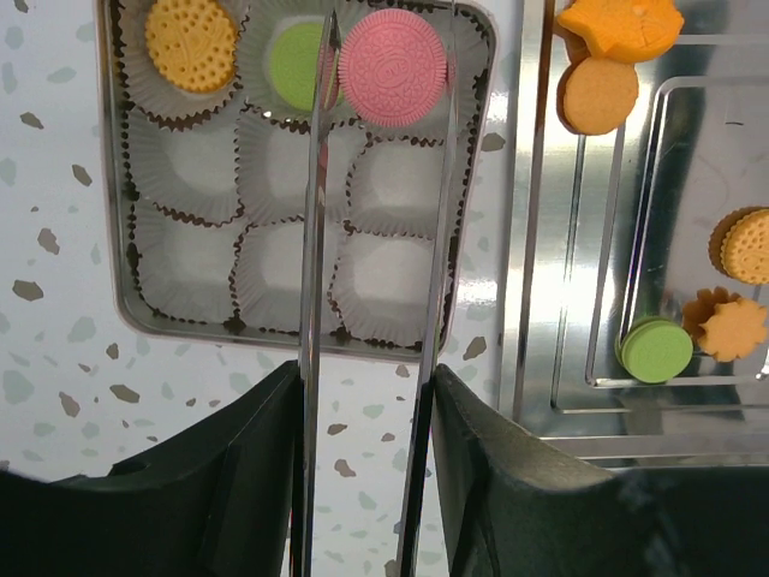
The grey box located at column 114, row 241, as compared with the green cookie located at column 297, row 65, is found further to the left in the image.
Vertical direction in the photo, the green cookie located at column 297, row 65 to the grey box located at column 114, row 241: down.
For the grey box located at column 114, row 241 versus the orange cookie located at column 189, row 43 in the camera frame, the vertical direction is down.
